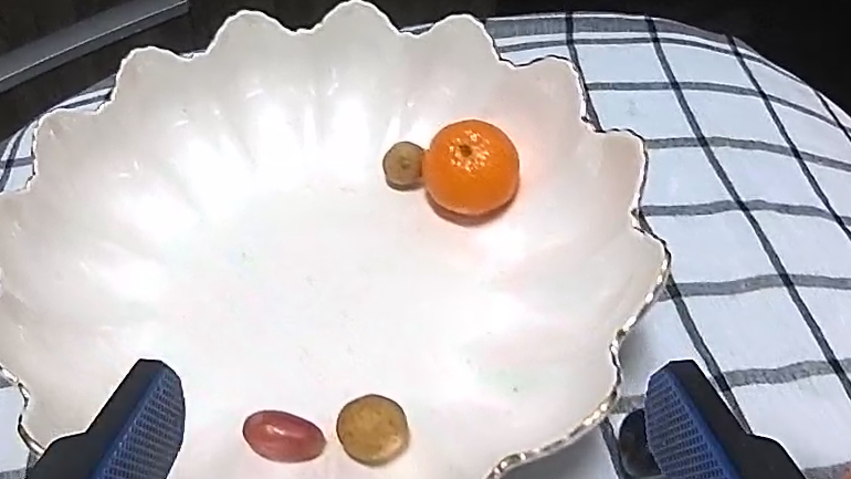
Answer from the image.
(1) Hey, how wide's the tangerine? A rough figure will do.
Solution: 5 centimetres
(2) Do you think the white scalloped bowl or the red grape is closer to the camera?
Solution: the red grape
(3) What's the spatial distance between the yellow-brown fruit located at column 374, row 427 and the red grape located at column 285, row 433? A rough figure will do.
Solution: 3 centimetres
(4) For this image, determine the depth of the yellow-brown fruit located at column 374, row 427. A rough figure will do.
Solution: 23 centimetres
(5) From the camera, how far is the tangerine? A rough figure will do.
Solution: 31 centimetres
(6) Tell me how far into the scene the small brownish fruit located at column 403, row 165 sits, measured from the camera. A rough figure will do.
Solution: 34 centimetres
